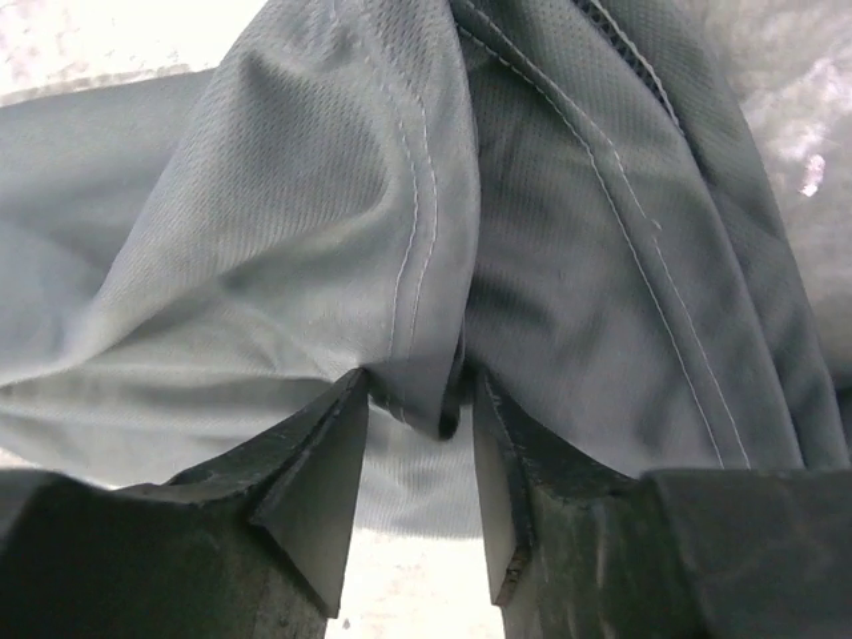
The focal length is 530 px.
[request] Give me the side offset to the shirt @ (266, 200), measured from the fingertips.
[A] right 35mm
[B] left 35mm
[reply] [B] left 35mm
[request] What is the projected distance from the fingertips to the shirt @ (266, 200) along the approach direction?
[A] 36mm
[B] 135mm
[C] 70mm
[D] 19mm
[reply] [D] 19mm
